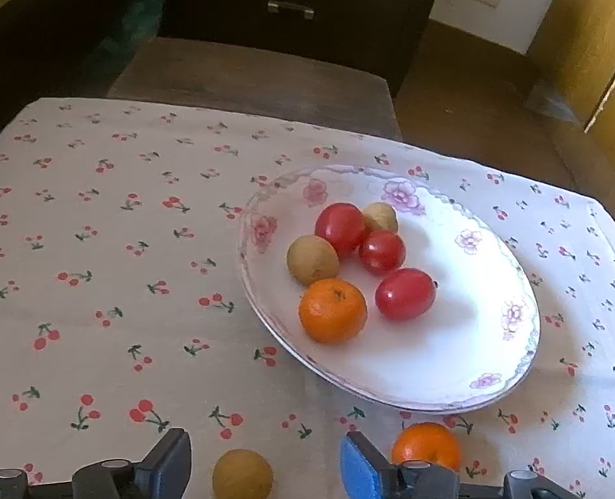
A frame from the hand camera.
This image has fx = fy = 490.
**Question:** How far is point 523,100 located from point 198,212 in cm? Answer in JSON.
**Answer:** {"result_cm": 131}

**Question:** How far is point 104,121 located from point 25,57 in cm? Answer in JSON.
**Answer:** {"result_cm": 15}

**Question:** How far is point 221,66 located from point 293,364 in cm? Answer in JSON.
**Answer:** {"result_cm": 35}

**Question:** Tell me the distance from the camera to point 221,66. (Unit: cm) Answer in JSON.
**Answer:** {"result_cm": 48}

**Question:** How far into the scene is point 104,121, counting from the camera in cm? Answer in JSON.
**Answer:** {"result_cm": 37}

**Question:** So how far away from us is point 198,212 in this picture in cm? Answer in JSON.
**Answer:** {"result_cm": 32}

